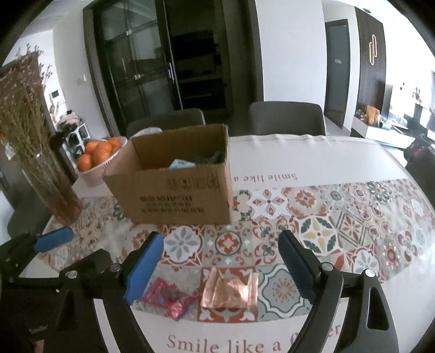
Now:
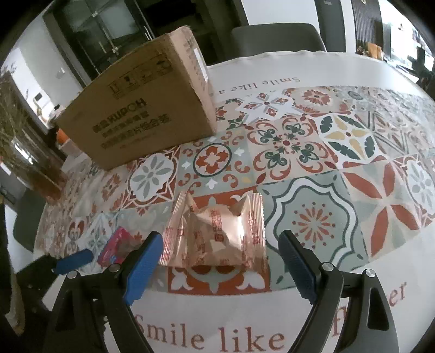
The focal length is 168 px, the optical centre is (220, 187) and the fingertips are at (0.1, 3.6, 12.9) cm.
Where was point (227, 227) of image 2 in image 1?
[240, 290]
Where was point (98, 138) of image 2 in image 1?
[141, 204]
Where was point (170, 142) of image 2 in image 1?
[198, 222]
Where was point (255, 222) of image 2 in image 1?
[253, 288]
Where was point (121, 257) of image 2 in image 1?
[167, 300]
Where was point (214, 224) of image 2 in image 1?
[234, 288]
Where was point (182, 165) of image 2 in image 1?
[207, 242]
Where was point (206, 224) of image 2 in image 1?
[230, 288]
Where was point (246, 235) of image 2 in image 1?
[249, 294]
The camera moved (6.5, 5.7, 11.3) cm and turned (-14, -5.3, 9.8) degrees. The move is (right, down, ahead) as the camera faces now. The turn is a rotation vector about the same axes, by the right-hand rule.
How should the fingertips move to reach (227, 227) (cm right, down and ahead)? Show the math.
Same point in image 1: (240, 290)
Lens distortion: too large to triangulate
Depth ~ 11.7 cm
Right of the camera = (x - centre x) * depth / focal length = (227 - 220) * 11.7 / 168 = 0.5 cm
Down from the camera = (y - centre y) * depth / focal length = (227 - 187) * 11.7 / 168 = 2.8 cm
Offset = (right, down, depth) - fingertips = (0.5, 2.8, 11.7) - (0.1, 3.6, 12.9) = (0.4, -0.8, -1.2) cm
Would the fingertips close on that exact spot? maybe
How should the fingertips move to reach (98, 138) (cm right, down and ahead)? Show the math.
Same point in image 1: (141, 204)
Lens distortion: too large to triangulate
Depth ~ 20.2 cm
Right of the camera ~ -18.9 cm
Down from the camera ~ -7.5 cm
Offset = (right, down, depth) - fingertips = (-18.9, -7.5, 20.2) - (0.1, 3.6, 12.9) = (-19.0, -11.1, 7.3) cm
Would the fingertips close on that exact spot? no
